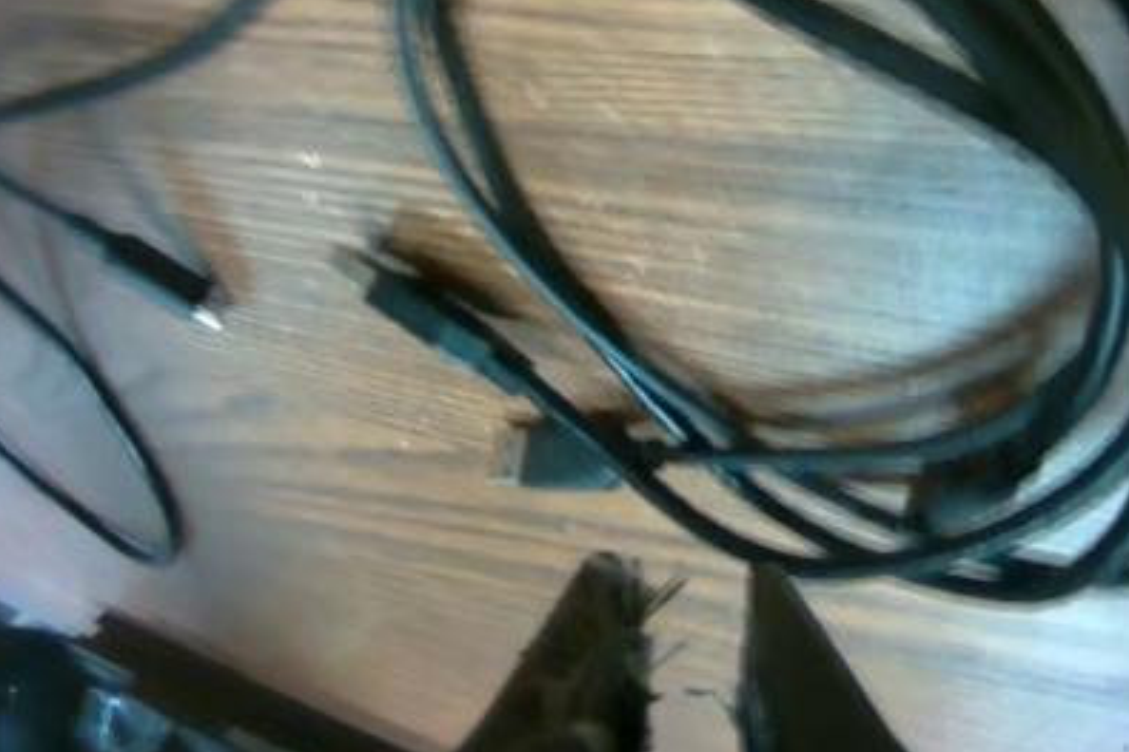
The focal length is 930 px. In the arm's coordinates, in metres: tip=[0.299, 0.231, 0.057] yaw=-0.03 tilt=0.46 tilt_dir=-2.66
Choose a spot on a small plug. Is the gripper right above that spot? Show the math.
Small plug: at (178, 286)
Going straight down, the gripper lands at: (875, 259)
Error right in the picture ≈ -0.171 m
Error up in the picture ≈ -0.058 m
Picture right, in the arm's axes = (cos(yaw), sin(yaw)) = (cos(-0.03), sin(-0.03)) = (1.000, -0.030)
Picture up, in the arm's axes = (-sin(yaw), cos(yaw)) = (0.030, 1.000)
Move = error right × picture right + error up × picture up = -0.171 × (1.000, -0.030) + (-0.058) × (0.030, 1.000) = (-0.173, -0.053) m
New position = tip + move = (0.299, 0.231) + (-0.173, -0.053) = (0.126, 0.178) m
Length of the move = √((-0.173)² + (-0.053)²) = 0.181 m
Lined up (within 0.02 m)? 0.181 ≥ 0.02, so no
